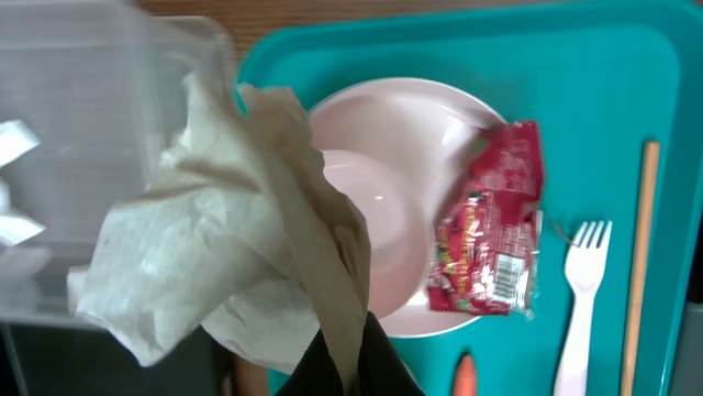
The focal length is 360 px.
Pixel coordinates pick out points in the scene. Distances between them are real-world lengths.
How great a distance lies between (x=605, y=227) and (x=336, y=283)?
9.13 inches

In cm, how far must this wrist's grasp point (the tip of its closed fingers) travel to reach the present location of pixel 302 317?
2.0

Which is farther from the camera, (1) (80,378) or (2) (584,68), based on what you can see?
(1) (80,378)

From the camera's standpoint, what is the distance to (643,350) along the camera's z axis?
0.848 ft

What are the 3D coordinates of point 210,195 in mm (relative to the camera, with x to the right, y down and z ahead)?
(-40, -1, 100)

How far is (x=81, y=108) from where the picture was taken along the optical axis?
0.291 meters

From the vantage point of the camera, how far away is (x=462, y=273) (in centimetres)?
24.0

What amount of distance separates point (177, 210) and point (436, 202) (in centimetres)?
18.8

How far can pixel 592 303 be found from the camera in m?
0.253

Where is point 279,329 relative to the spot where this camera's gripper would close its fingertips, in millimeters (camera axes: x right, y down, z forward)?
(-23, 8, 20)

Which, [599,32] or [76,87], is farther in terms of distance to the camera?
[76,87]

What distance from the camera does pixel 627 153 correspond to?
0.233 meters

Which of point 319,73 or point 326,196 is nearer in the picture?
point 326,196

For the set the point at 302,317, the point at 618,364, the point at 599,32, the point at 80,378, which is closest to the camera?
the point at 302,317

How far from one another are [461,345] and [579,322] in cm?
8.7

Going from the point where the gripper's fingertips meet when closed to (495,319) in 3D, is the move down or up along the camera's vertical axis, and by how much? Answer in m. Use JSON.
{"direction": "down", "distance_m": 0.060}

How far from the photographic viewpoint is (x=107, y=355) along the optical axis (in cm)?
35.1

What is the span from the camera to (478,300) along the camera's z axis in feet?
0.794

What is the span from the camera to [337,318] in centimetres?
8.5

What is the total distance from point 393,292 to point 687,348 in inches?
7.86

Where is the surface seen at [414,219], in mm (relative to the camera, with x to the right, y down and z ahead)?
(45, 15, 259)

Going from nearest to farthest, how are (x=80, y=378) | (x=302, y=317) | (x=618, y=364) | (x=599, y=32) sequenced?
1. (x=302, y=317)
2. (x=599, y=32)
3. (x=618, y=364)
4. (x=80, y=378)

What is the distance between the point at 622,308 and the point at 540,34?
20.3cm

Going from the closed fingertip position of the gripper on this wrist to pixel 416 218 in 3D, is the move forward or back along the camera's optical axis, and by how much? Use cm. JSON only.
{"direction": "forward", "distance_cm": 16.3}

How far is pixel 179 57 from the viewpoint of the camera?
26.8 cm

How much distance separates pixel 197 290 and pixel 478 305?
7.63 inches

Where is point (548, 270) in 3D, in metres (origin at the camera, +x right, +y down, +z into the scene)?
(0.144, 0.052, 0.260)
